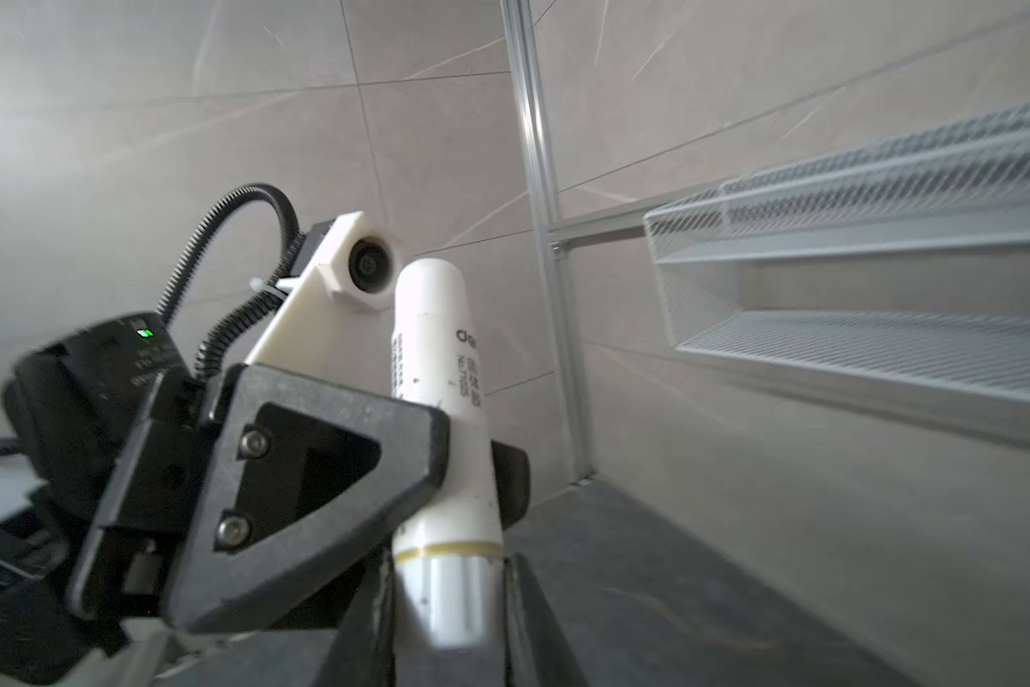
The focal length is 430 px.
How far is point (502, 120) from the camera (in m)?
0.750
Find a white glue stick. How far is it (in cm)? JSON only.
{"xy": [449, 542], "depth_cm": 8.3}
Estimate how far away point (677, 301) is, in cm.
42.9
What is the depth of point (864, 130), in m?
0.349
